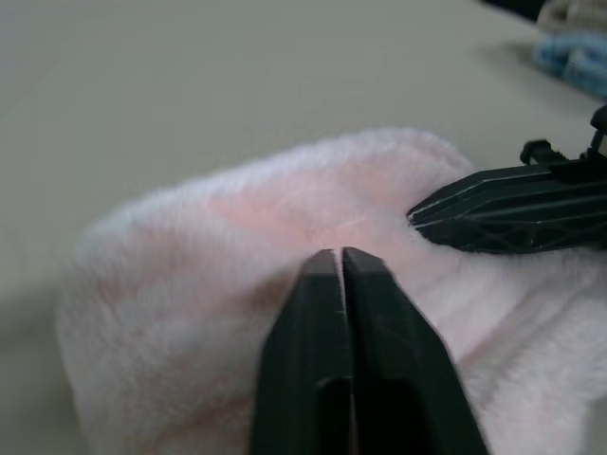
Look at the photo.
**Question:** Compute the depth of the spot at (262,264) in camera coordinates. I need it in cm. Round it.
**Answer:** 10cm.

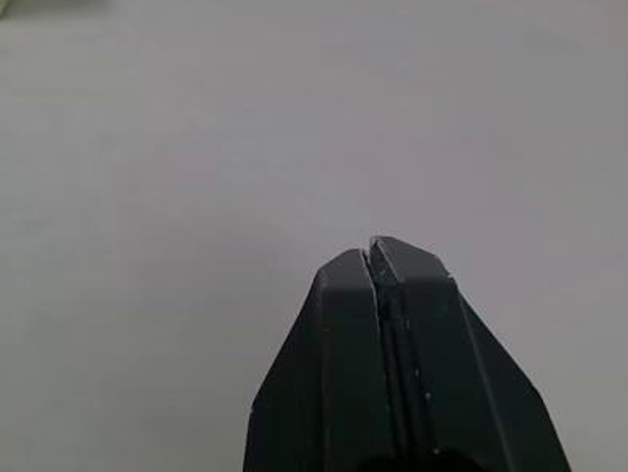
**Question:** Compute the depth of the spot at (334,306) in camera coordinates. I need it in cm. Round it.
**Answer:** 7cm.

